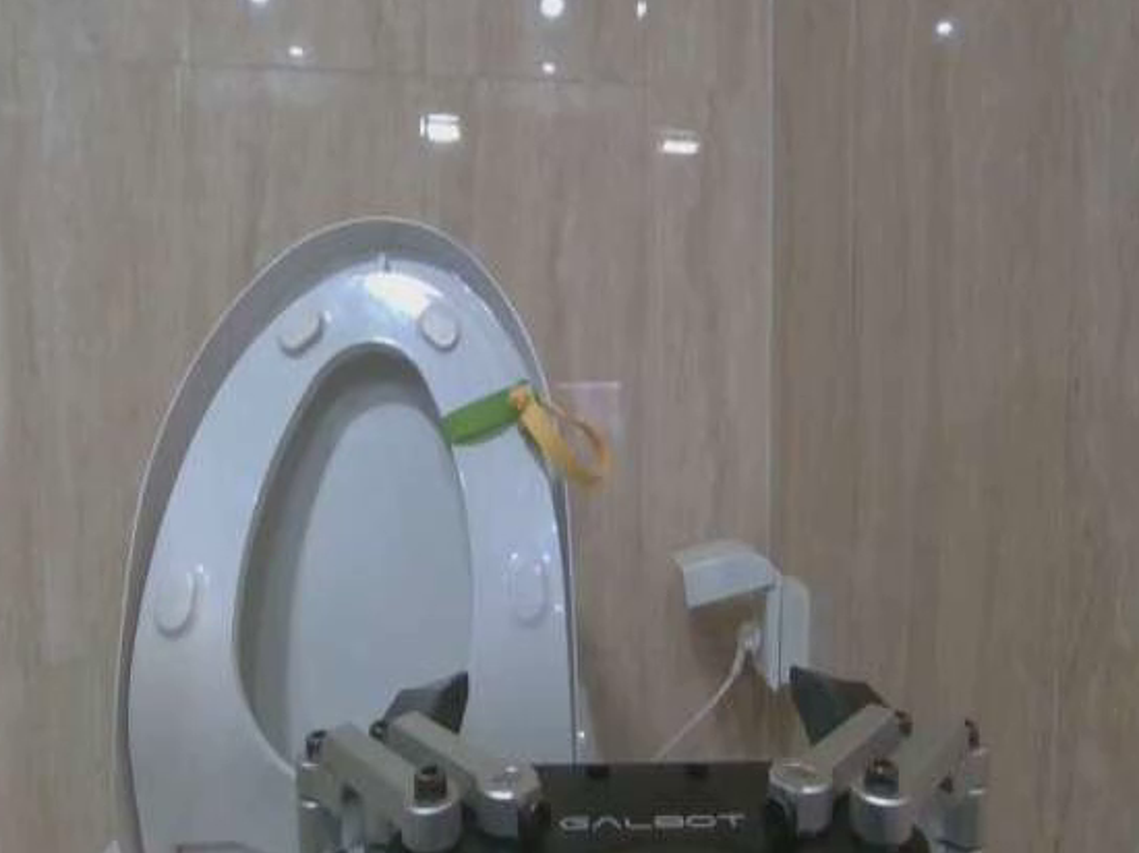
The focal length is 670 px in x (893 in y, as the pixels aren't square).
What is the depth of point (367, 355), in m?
0.637
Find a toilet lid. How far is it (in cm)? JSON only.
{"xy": [332, 560], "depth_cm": 63.3}
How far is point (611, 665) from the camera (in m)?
0.960
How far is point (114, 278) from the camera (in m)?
0.879
